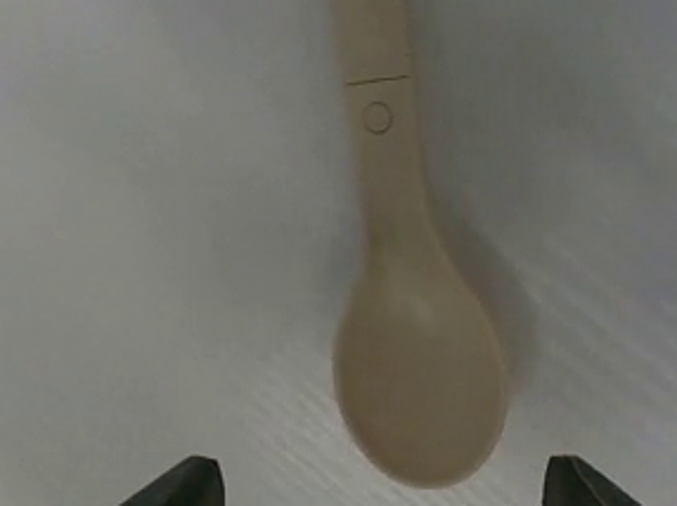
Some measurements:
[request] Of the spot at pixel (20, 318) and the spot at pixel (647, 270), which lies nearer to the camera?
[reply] the spot at pixel (647, 270)
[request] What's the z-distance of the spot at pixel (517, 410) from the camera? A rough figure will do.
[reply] 7 inches
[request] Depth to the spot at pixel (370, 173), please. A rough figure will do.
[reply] 7 inches
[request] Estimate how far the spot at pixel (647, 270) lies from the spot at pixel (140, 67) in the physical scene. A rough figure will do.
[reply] 4 inches
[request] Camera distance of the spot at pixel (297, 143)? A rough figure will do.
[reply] 7 inches
